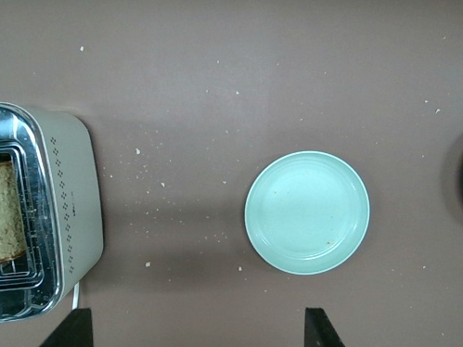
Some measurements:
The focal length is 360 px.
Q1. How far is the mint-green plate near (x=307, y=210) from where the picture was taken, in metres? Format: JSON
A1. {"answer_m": 0.582}

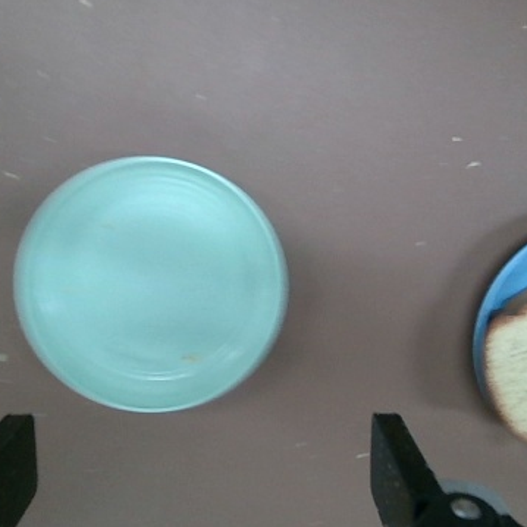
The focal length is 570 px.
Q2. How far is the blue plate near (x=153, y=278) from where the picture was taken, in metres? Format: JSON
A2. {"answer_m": 0.447}

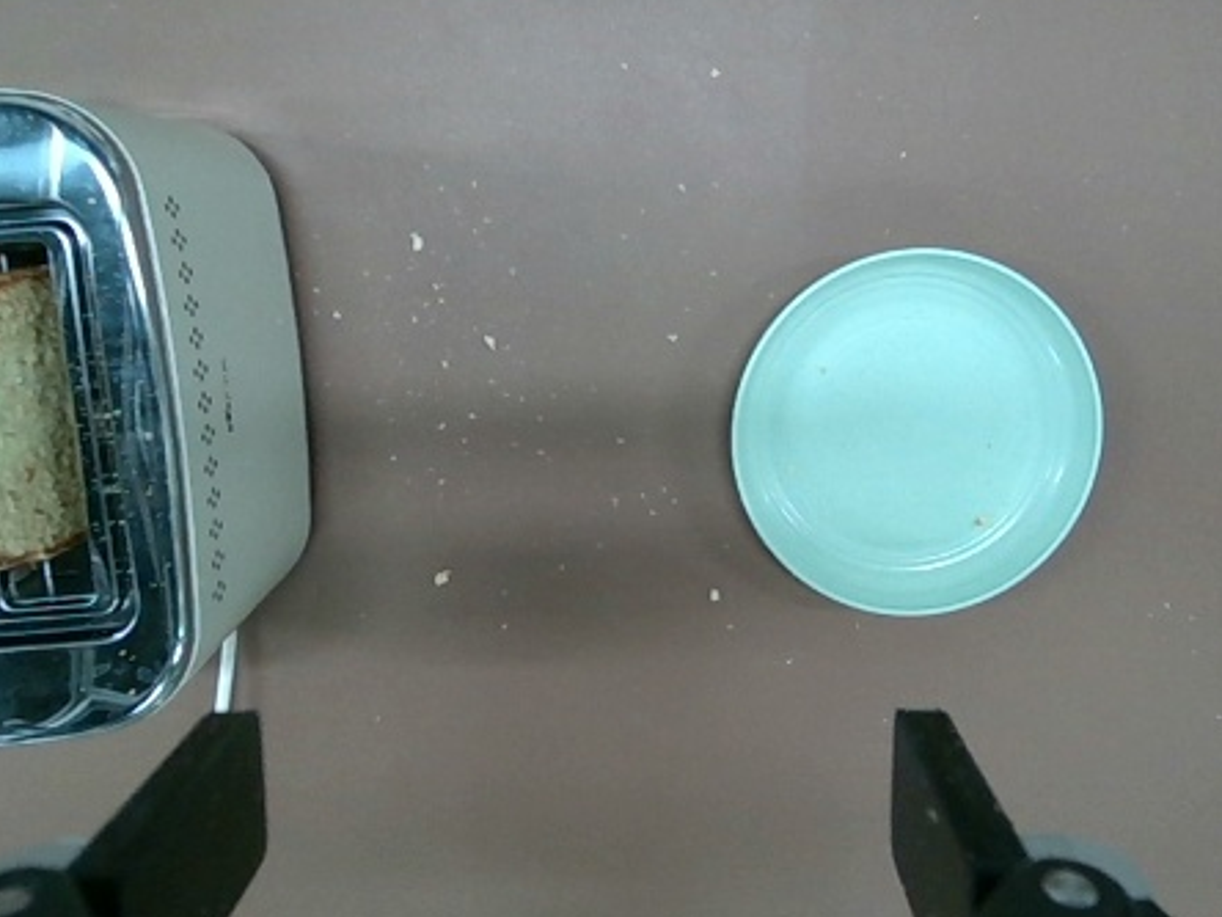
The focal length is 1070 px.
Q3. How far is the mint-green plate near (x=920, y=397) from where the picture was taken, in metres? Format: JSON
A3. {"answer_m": 0.579}

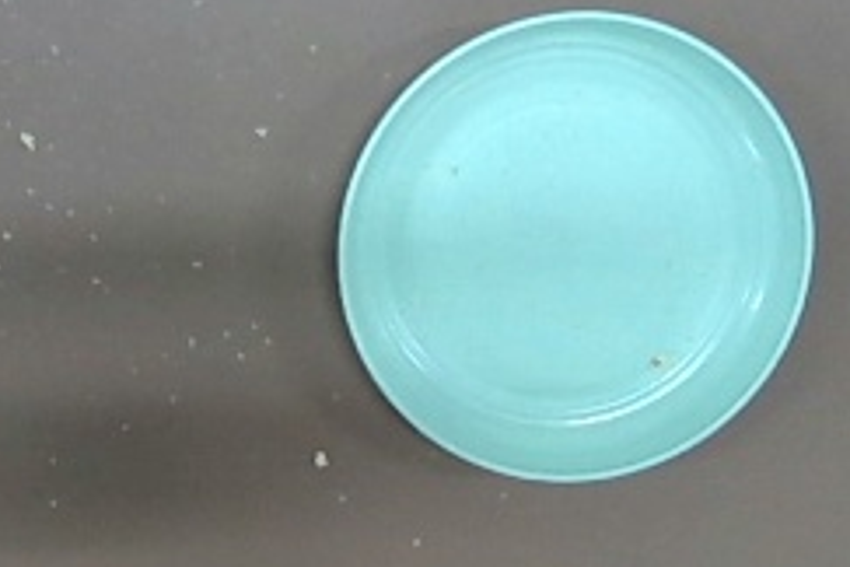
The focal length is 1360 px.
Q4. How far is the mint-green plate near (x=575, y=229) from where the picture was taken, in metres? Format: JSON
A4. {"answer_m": 0.577}

